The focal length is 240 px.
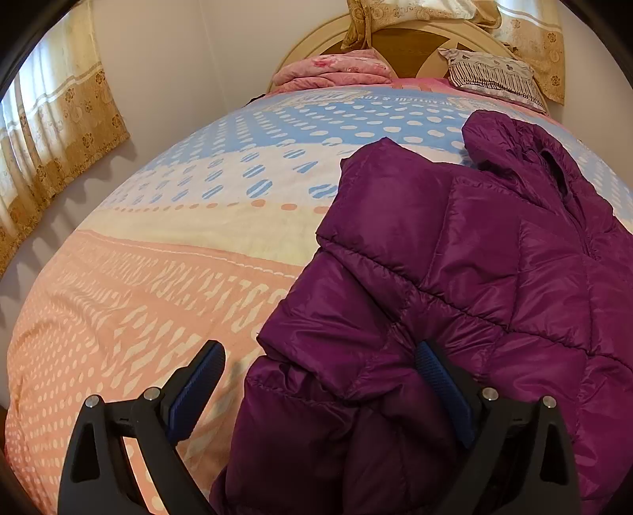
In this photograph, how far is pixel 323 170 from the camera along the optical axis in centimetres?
25.0

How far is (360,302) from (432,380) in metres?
0.048

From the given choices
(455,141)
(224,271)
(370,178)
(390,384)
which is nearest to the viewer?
(390,384)

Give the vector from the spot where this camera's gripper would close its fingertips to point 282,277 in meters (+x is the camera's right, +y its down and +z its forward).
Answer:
(-0.024, -0.031, 0.032)

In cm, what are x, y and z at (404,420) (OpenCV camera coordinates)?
(3.5, 6.0, 8.1)

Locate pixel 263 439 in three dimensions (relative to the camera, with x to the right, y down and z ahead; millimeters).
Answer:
(-22, 65, 78)

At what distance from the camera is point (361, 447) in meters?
0.080

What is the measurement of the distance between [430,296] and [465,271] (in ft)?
0.078

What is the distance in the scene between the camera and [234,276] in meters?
0.169

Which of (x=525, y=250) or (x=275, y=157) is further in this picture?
(x=275, y=157)

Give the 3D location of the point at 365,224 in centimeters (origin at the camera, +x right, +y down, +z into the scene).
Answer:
(2.4, -2.5, 12.2)

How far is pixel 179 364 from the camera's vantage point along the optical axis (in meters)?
0.127

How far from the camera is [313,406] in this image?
0.088m

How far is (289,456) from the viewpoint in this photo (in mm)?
74

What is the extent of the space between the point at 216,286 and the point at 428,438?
0.525 feet

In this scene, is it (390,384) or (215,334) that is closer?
(390,384)

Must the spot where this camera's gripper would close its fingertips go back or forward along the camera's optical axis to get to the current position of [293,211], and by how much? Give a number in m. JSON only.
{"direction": "forward", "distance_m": 0.078}

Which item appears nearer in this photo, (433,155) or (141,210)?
(433,155)

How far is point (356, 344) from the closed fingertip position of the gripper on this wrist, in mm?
35

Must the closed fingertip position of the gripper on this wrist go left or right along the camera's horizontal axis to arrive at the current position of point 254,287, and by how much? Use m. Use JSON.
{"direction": "left", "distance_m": 0.043}

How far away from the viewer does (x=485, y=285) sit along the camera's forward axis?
0.103 meters

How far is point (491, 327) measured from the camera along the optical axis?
94 millimetres

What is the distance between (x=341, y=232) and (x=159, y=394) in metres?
0.110

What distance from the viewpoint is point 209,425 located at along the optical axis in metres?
0.101

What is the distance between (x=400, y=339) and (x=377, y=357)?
0.015 metres

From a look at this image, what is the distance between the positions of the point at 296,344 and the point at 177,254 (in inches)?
6.59

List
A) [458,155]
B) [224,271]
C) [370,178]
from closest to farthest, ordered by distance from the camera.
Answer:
[370,178] < [224,271] < [458,155]
